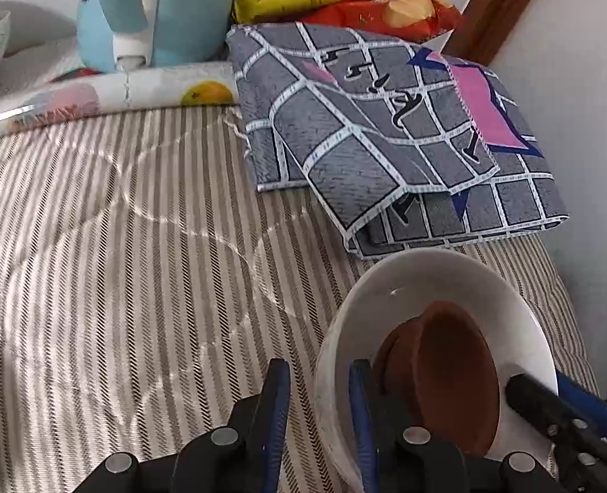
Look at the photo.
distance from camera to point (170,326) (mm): 159
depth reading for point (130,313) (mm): 157
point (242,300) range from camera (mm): 176
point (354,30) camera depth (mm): 233
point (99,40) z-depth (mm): 210
